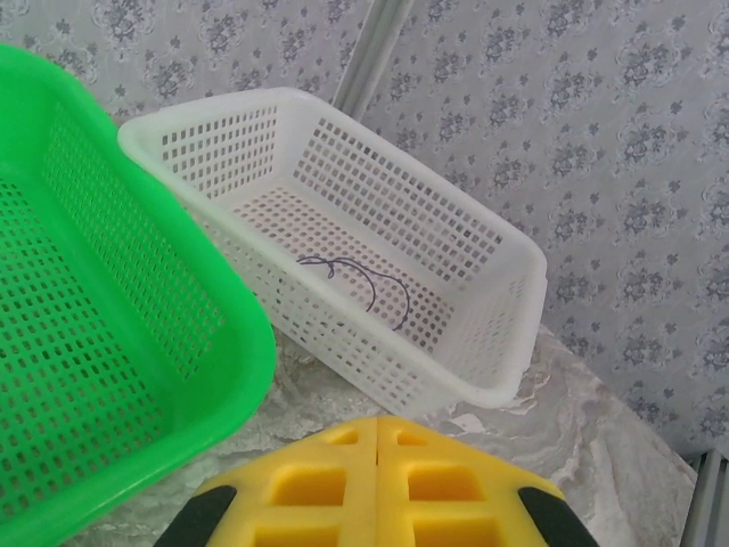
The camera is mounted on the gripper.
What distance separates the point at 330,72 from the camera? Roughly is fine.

29 in

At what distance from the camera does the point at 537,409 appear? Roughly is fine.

18 in

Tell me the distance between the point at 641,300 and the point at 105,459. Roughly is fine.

23 in

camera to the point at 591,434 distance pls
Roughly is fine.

18 in

